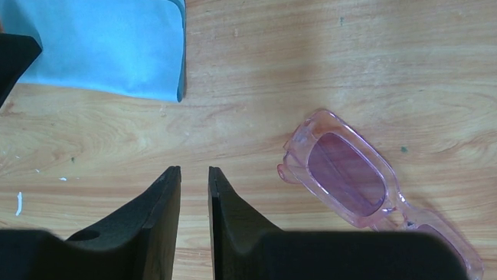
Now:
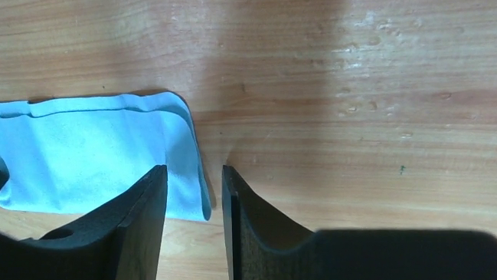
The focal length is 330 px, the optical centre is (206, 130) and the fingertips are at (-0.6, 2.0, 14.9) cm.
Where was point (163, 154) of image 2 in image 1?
[158, 39]
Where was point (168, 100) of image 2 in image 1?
out of view
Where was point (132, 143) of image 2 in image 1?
[135, 26]
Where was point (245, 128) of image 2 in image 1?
[224, 3]
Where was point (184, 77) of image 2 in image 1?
out of view
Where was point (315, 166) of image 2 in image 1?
[278, 30]
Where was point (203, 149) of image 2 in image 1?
[191, 29]
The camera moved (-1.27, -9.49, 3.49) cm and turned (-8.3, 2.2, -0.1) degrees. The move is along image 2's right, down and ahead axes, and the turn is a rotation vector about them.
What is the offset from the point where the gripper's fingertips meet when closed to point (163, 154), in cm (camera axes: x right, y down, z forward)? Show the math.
Same point in image 1: (158, 39)
Lens distortion: small
Corrected for the turn = (158, 39) rotated by (8.3, -2.2, 0.1) degrees = (142, -16)
Disparity in y = -16 - 154 = -170 px
Pixels from centre = -16 - 130 = -146 px
Depth = (focal length * move down - pixels from centre * move ahead) / disparity = (330 * (-9.49) - (-146) * 3.49) / (-170) = (-3131.7 - (-509.54)) / (-170) = -2622.16 / (-170) = 15.4 cm
Right of the camera = (x - centre x) * depth / focal length = (163 - 206) * 15.4 / 330 = -2.0 cm
Down from the camera = (y - centre y) * depth / focal length = (154 - 130) * 15.4 / 330 = 1.1 cm
From the fingertips = (right, down, depth) - fingertips = (-2.0, 1.1, 15.4) - (-0.6, 2.0, 14.9) = (-1.4, -0.9, 0.5) cm
Between the fingers? maybe
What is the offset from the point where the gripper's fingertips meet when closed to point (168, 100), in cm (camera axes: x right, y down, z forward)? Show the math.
Same point in image 1: out of view, so can't triangulate
Depth by eye: about 13.7 cm
Right of the camera = (x - centre x) * depth / focal length = (168 - 206) * 13.7 / 330 = -1.6 cm
Down from the camera = (y - centre y) * depth / focal length = (100 - 130) * 13.7 / 330 = -1.2 cm
From the fingertips = (right, down, depth) - fingertips = (-1.6, -1.2, 13.7) - (-0.6, 2.0, 14.9) = (-1.0, -3.2, -1.2) cm
Between the fingers? no
